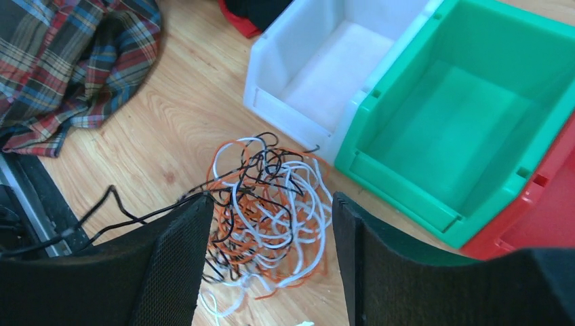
how far is the hand from the white bin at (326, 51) at the finger tips
(Unit: mm) Approx. 258 millimeters
How far left or right should I steer the arm to line up with the cloth at (78, 44) (mm)? 240 millimeters to the left
Give the along-axis distance from the fingertip plane to the cloth at (78, 44). (Unit: mm) Approx. 246 millimeters
